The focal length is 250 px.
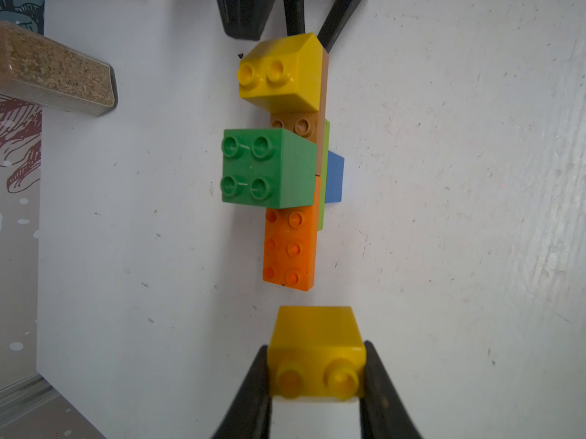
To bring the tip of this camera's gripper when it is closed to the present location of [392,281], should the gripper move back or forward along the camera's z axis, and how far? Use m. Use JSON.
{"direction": "forward", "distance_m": 0.081}

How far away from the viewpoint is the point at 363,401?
0.08 m

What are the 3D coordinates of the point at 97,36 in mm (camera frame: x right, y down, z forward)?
(-234, -208, 311)

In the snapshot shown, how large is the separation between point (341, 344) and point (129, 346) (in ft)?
1.15

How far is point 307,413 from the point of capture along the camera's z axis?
0.22 meters

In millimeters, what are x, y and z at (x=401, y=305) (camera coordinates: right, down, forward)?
(80, 58, 175)

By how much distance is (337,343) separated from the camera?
8.5 centimetres

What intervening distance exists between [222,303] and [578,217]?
27.4 centimetres

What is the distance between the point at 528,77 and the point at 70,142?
1.611 ft

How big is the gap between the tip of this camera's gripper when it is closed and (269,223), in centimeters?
6.7

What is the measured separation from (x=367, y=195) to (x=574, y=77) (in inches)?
5.01

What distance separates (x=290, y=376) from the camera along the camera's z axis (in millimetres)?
83

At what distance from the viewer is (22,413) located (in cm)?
45.3

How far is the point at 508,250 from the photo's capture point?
0.14 metres

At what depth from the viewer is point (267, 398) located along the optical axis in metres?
0.09

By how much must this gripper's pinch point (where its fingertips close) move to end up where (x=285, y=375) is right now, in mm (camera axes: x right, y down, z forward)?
(-9, 0, -13)

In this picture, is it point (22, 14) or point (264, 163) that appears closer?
point (264, 163)

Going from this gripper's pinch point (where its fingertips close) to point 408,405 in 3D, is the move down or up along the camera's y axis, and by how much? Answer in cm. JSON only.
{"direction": "down", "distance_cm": 8.0}

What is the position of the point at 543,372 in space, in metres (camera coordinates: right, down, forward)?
(0.152, 0.087, 0.140)

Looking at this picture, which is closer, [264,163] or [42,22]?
[264,163]

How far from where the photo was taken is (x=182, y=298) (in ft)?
0.91

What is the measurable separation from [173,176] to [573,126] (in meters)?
0.32

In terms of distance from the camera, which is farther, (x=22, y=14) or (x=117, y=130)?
(x=22, y=14)

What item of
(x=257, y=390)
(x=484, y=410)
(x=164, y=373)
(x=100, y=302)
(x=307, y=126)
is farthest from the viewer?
(x=100, y=302)

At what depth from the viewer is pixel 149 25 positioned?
0.881 ft

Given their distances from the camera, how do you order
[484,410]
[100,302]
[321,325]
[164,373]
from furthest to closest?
1. [100,302]
2. [164,373]
3. [484,410]
4. [321,325]

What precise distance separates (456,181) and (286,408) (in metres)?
0.23
